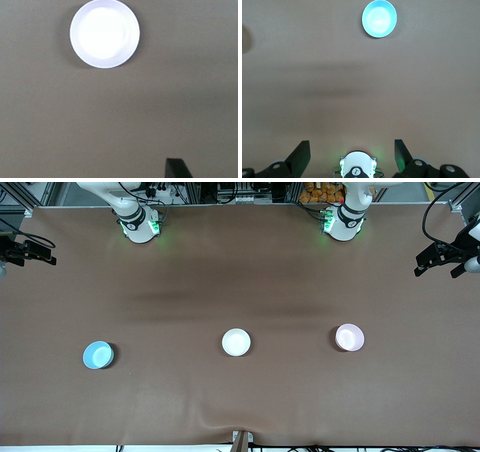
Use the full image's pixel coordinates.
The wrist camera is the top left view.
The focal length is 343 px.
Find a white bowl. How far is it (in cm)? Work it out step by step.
Location: (106, 33)
Edges: (69, 33), (140, 33)
Apparent span = 140 − 69 = 71 px
Physical span ≈ 12.7 cm
Depth = focal length × physical span ÷ apparent span = 343 × 12.7 ÷ 71 = 61.4 cm
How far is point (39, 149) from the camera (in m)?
0.645
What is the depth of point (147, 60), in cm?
63.6
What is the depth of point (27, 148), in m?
0.645
